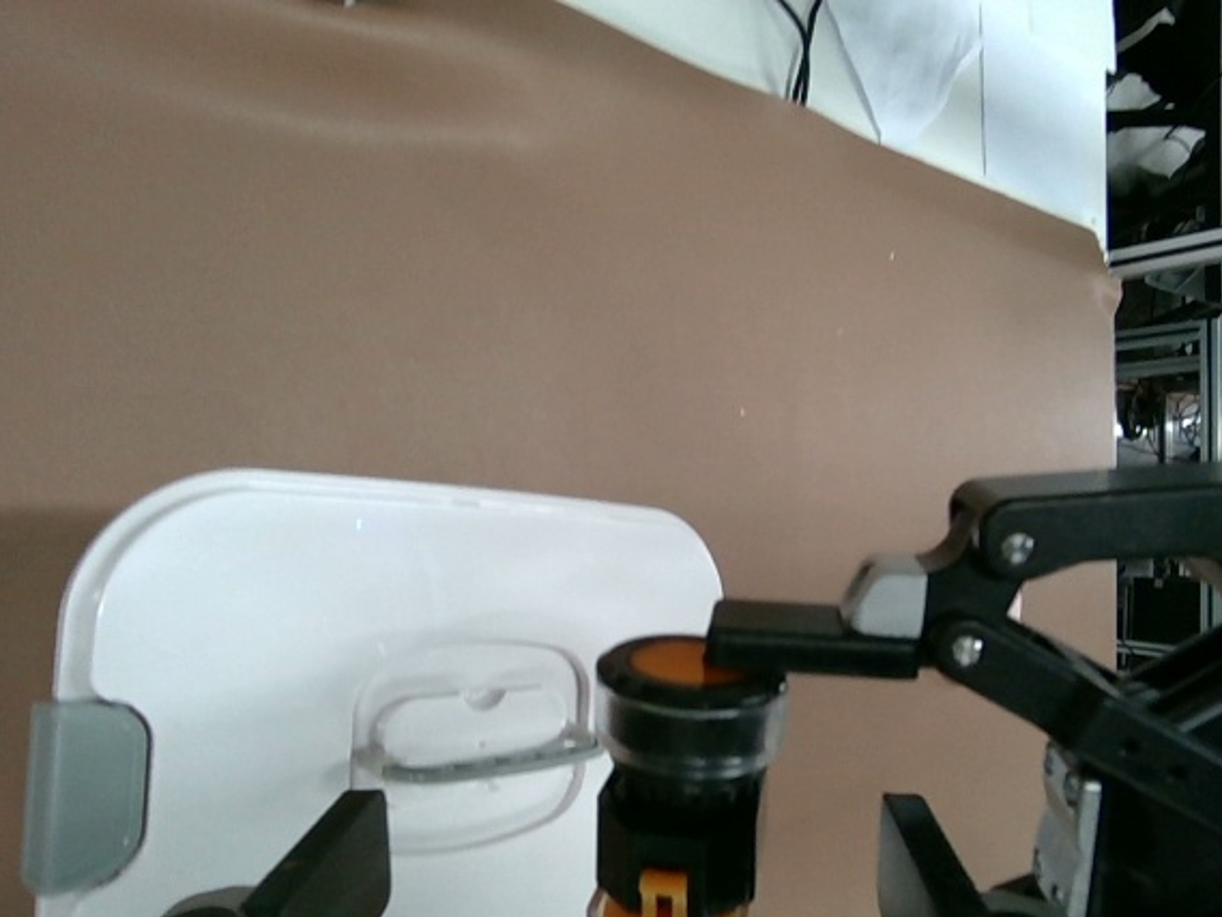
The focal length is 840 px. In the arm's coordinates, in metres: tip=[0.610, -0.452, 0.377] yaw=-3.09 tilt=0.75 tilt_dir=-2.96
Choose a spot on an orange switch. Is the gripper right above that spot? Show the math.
Orange switch: pixel (684, 759)
Going straight down, the gripper lands at: (599, 825)
Error right in the picture ~ 0.013 m
Error up in the picture ~ 0.013 m
Picture right, in the arm's axes = (cos(yaw), sin(yaw)) = (cos(-3.09), sin(-3.09)) = (-0.999, -0.052)
Picture up, in the arm's axes = (-sin(yaw), cos(yaw)) = (0.052, -0.999)
Move = error right * picture right + error up * picture up = 0.013 * (-0.999, -0.052) + 0.013 * (0.052, -0.999) = (-0.012, -0.014) m
Target = tip + move = (0.610, -0.452) + (-0.012, -0.014) = (0.598, -0.466) m
Length of the move = sqrt((-0.012)**2 + (-0.014)**2) = 0.018 m
Lined up (within 0.02 m)? 0.018 < 0.02, so yes
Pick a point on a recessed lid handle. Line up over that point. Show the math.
Recessed lid handle: pixel (479, 726)
Going straight down, the gripper lands at: (599, 825)
Error right in the picture ~ 0.090 m (measured parallel to the ground, though from here the point appears left of the landing spot)
Error up in the picture ~ -0.032 m (measured parallel to the ground, though from here the point appears above the landing spot)
Picture right, in the arm's axes = (cos(yaw), sin(yaw)) = (cos(-3.09), sin(-3.09)) = (-0.999, -0.052)
Picture up, in the arm's axes = (-sin(yaw), cos(yaw)) = (0.052, -0.999)
Move = error right * picture right + error up * picture up = 0.090 * (-0.999, -0.052) + (-0.032) * (0.052, -0.999) = (-0.092, 0.027) m
Target = tip + move = (0.610, -0.452) + (-0.092, 0.027) = (0.518, -0.425) m
Length of the move = sqrt((-0.092)**2 + 0.027**2) = 0.096 m
Lined up before moving (within 0.02 m)? 0.096 >= 0.02, so no
